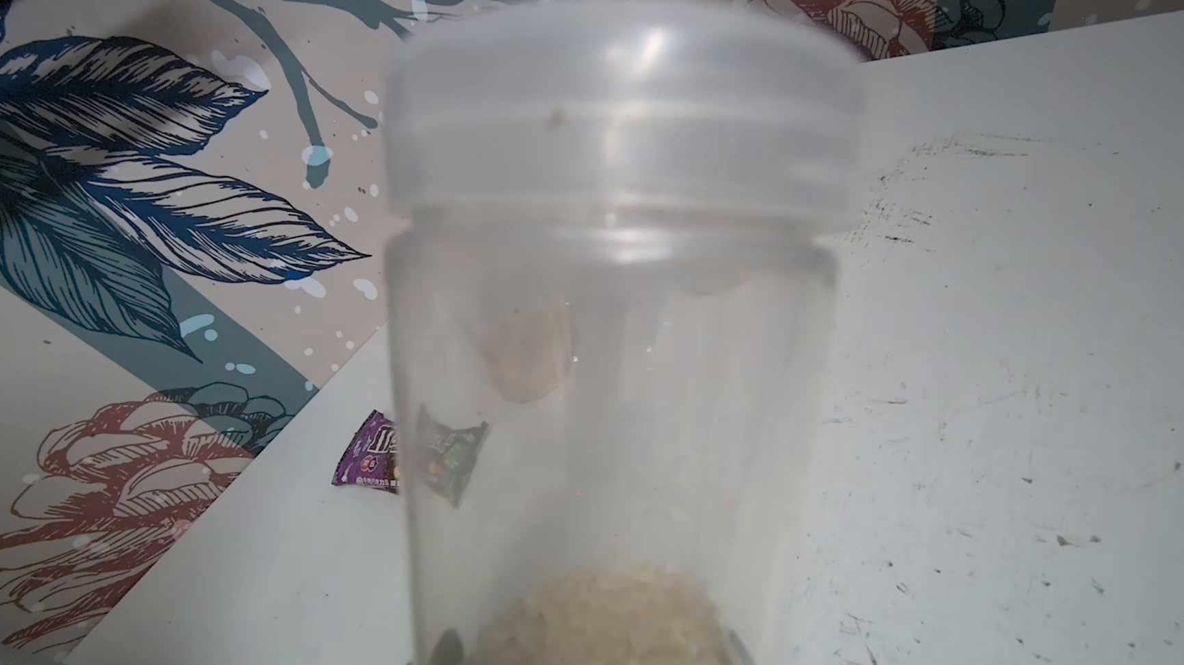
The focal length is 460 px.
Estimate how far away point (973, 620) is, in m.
0.179
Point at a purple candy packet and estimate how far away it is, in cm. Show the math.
Position in the image: (369, 465)
Edge pixels: (365, 485), (375, 410)
Size in pixels = sqrt((375 - 365)**2 + (485 - 410)**2) = 76 px
Physical size ~ 6.1 cm
Depth = focal length * physical size / size in pixels = 460 * 6.1 / 76 = 36.9 cm
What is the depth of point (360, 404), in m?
0.433
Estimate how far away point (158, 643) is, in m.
0.342
